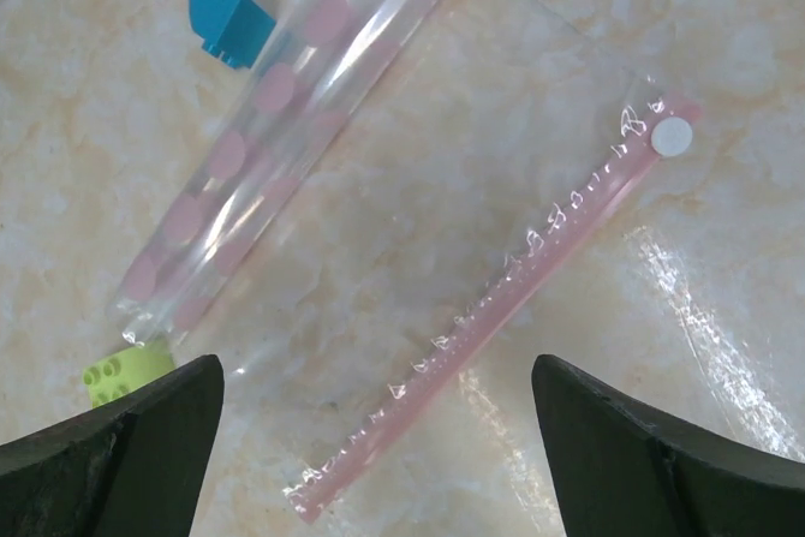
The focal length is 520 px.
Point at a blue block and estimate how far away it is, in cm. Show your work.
Position in the image: (232, 24)
Edge pixels: (197, 34), (269, 34)
Apparent size = 269 − 197 = 72 px
True size ≈ 3.7 cm
Distance from the camera = focal length × true size / apparent size = 520 × 3.7 / 72 = 26.7 cm
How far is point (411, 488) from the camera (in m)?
0.260
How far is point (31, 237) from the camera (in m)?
0.336
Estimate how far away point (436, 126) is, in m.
0.252
